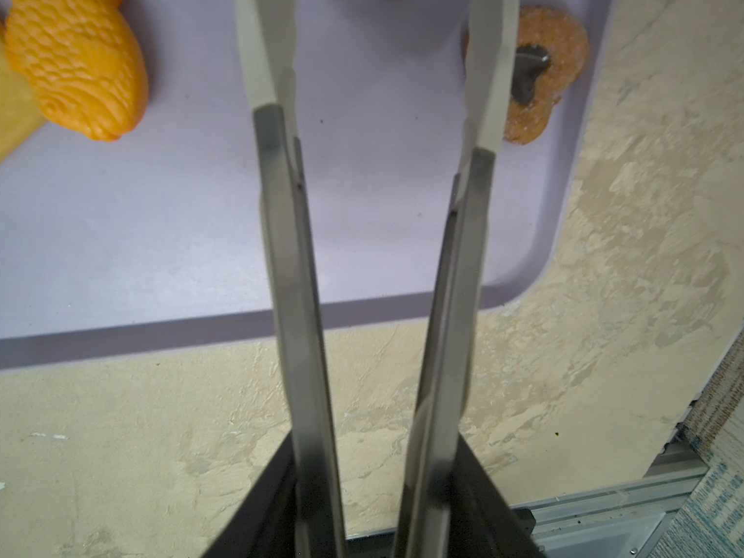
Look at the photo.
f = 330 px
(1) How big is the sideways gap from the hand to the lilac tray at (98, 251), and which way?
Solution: left: 12.5 centimetres
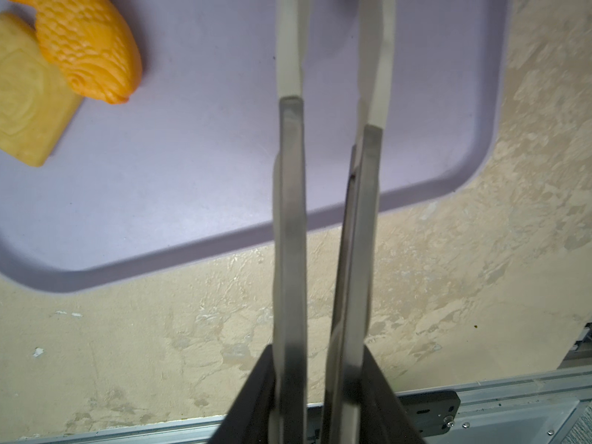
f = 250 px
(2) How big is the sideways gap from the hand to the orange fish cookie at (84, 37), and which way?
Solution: left: 10.1 centimetres
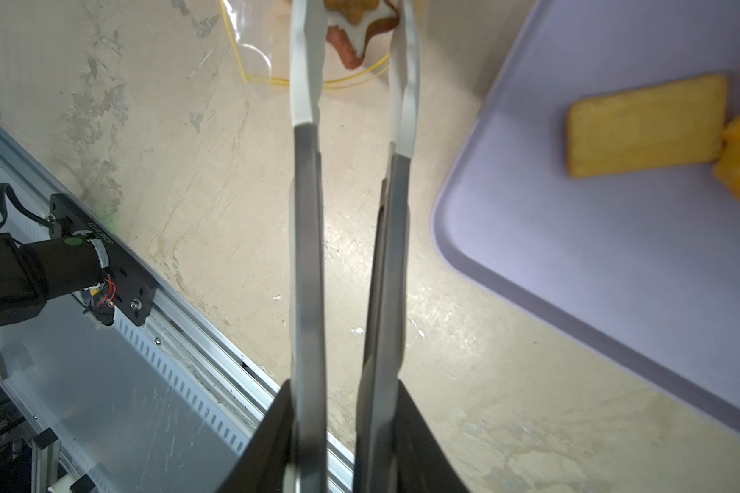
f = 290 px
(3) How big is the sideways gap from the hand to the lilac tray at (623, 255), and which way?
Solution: right: 15.4 centimetres
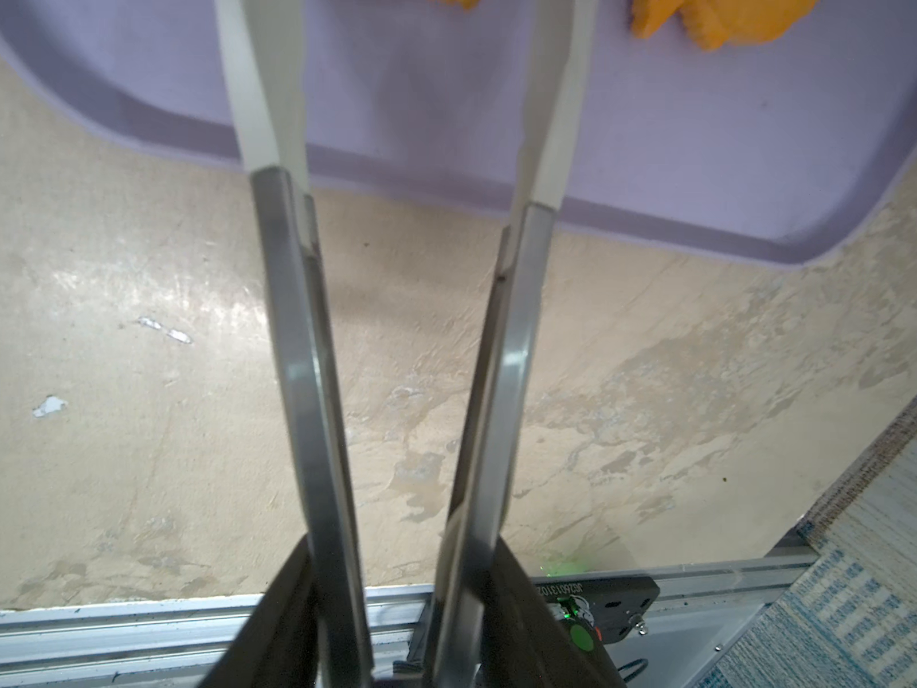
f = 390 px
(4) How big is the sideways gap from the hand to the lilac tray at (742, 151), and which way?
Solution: right: 13.4 centimetres
